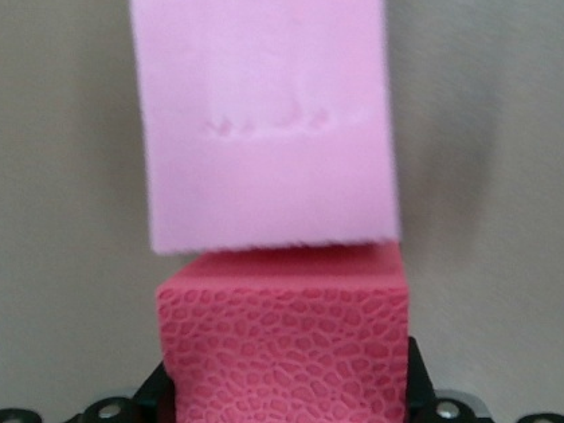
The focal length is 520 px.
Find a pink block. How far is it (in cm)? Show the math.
Position in the image: (285, 341)
Edge pixels: (174, 380), (405, 369)
Span in pixels = sqrt((405 - 174)^2 + (380 - 369)^2) = 231 px
Real span ≈ 5.6 cm
Depth = focal length * real span / span in pixels = 520 * 5.6 / 231 = 12.6 cm
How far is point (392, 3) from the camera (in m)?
0.174
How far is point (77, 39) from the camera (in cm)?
18.5
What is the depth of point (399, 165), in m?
0.179
